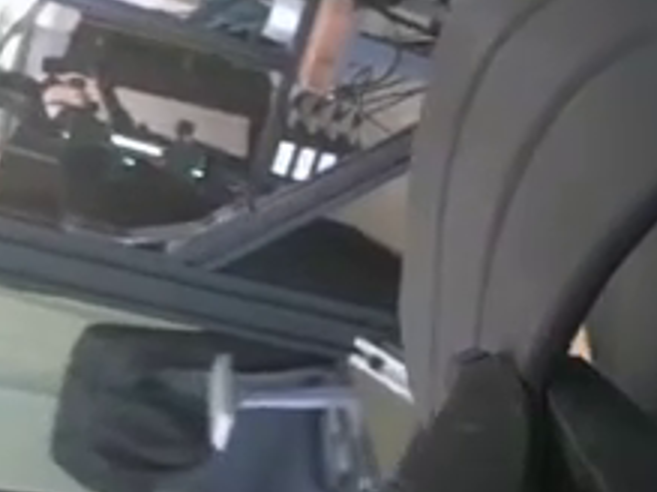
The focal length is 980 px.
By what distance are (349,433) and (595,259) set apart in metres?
2.31

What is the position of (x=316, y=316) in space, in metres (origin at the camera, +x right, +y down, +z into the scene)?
(-0.005, 0.044, 0.616)

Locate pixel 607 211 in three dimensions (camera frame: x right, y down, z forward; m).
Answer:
(0.031, -0.004, 0.105)

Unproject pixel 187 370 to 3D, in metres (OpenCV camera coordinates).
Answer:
(-0.324, 0.295, 2.382)

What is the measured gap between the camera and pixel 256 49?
80.90 inches

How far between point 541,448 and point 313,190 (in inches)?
20.22

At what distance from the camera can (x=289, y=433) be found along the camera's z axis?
7.741ft

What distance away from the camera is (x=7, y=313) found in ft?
10.70

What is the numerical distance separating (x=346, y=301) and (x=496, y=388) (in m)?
0.53

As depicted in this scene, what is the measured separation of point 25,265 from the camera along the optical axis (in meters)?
0.59

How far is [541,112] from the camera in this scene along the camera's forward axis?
0.417ft

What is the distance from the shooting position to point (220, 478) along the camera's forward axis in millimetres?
2342

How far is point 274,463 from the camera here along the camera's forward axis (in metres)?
2.36

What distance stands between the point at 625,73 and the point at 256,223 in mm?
491

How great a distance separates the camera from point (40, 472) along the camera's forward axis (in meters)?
2.64

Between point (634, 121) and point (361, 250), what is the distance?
549mm

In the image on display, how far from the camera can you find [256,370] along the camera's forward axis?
232.0 centimetres
